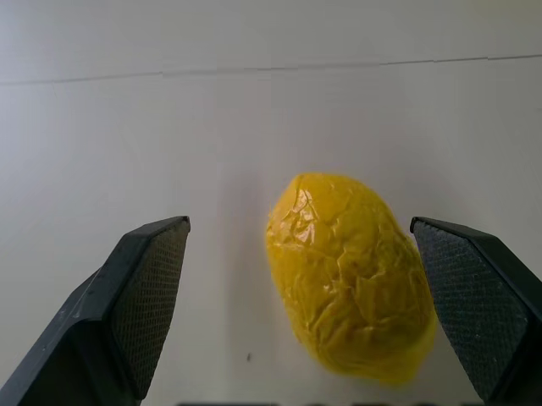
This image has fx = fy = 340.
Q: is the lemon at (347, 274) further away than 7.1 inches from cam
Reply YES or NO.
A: NO
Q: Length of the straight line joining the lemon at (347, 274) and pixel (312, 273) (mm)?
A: 10 millimetres
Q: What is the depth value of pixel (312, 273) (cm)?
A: 9.8 centimetres
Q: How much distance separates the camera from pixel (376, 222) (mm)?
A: 100 millimetres
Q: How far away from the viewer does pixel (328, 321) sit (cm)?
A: 9.2 centimetres
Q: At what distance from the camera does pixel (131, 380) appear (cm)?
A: 6.5 centimetres
